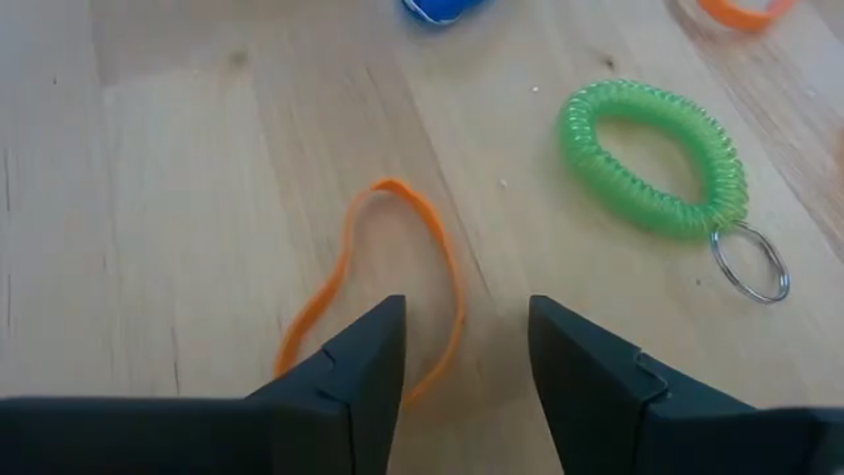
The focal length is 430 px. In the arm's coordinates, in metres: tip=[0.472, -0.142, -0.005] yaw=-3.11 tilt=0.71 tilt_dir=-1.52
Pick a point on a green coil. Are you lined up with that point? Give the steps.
Green coil: at (649, 157)
Where the gripper would land if it went straight down: (465, 316)
Gap right in the picture: about 0.052 m
Gap up in the picture: about 0.041 m
Picture right, in the arm's axes = (cos(yaw), sin(yaw)) = (cos(-3.11), sin(-3.11)) = (-1.000, -0.032)
Picture up, in the arm's axes = (-sin(yaw), cos(yaw)) = (0.032, -1.000)
Move = gap right * picture right + gap up * picture up = 0.052 * (-1.000, -0.032) + 0.041 * (0.032, -1.000) = (-0.051, -0.043) m
Target = tip + move = (0.472, -0.142) + (-0.051, -0.043) = (0.421, -0.185) m
Distance to move = sqrt((-0.051)^2 + (-0.043)^2) = 0.067 m
Lined up (within 0.02 m)? 0.067 >= 0.02, so no
